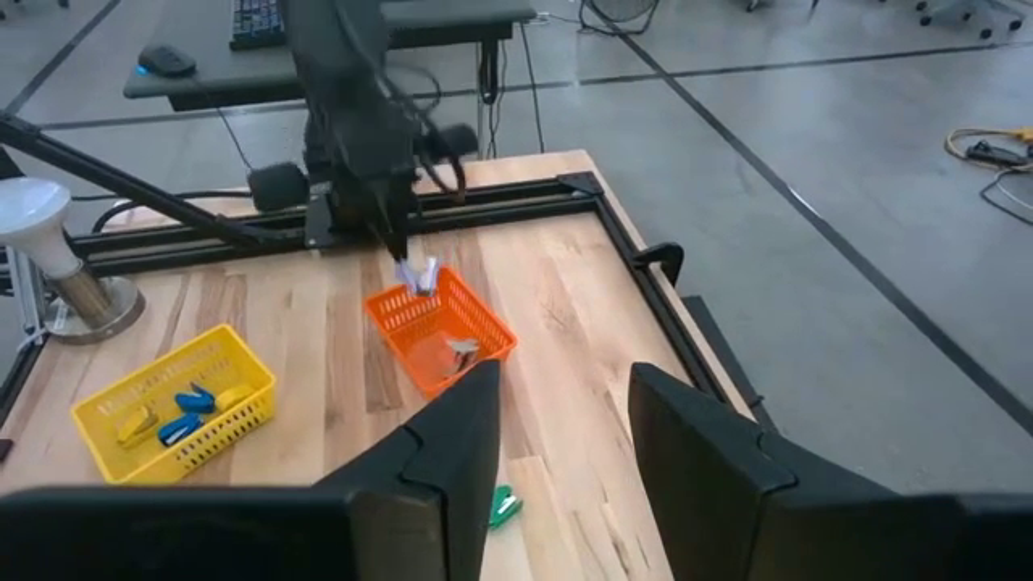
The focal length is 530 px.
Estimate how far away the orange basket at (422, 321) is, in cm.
61.9
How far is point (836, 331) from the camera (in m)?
1.788
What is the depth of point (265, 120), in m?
2.720
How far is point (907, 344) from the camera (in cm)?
175.5
